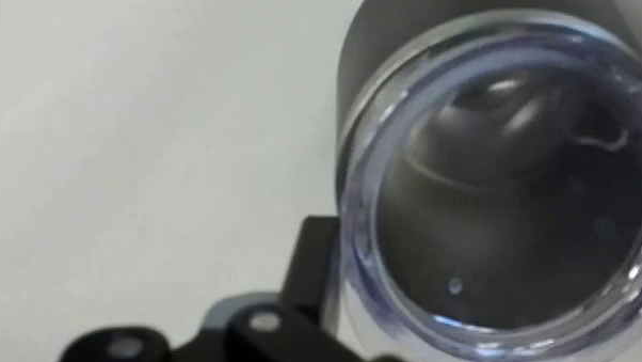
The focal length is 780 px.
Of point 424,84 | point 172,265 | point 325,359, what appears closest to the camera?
point 325,359

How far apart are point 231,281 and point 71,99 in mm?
93

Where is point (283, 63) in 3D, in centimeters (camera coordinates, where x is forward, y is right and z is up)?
(28.0, -1.3, 4.2)

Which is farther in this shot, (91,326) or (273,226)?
(91,326)

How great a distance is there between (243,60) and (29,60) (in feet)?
0.252

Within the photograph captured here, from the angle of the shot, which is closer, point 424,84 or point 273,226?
point 424,84

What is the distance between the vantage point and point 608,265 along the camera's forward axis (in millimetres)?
183

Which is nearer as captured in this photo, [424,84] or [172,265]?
[424,84]

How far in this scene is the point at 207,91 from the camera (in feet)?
0.945

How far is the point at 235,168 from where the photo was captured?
30.1cm

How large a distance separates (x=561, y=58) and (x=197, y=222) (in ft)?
0.603

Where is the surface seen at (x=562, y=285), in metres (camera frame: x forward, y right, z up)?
(0.189, 0.060, -0.026)

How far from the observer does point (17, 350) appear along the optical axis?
1.150 feet

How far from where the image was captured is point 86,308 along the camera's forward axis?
1.104 feet

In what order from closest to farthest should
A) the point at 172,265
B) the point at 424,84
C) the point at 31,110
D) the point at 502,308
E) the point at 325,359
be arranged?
the point at 325,359
the point at 424,84
the point at 502,308
the point at 31,110
the point at 172,265

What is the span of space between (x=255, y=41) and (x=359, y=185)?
0.118 m

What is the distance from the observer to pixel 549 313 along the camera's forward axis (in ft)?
0.609

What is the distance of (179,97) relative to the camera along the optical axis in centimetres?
29.0

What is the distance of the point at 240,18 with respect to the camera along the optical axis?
10.81 inches

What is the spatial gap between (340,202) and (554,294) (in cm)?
5.8

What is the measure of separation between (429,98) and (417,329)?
0.177 ft

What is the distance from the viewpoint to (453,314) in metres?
0.186

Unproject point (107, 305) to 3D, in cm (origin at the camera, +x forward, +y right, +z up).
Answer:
(33.5, -8.7, -5.1)
